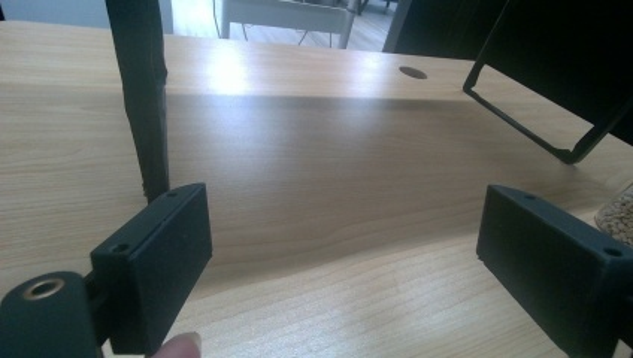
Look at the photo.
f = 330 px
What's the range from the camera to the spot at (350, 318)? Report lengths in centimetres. 13.6 cm
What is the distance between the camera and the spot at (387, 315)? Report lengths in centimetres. 14.0 cm
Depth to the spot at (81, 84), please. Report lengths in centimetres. 23.6 cm
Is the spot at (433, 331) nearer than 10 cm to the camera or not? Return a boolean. false
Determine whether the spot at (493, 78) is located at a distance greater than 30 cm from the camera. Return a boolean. true
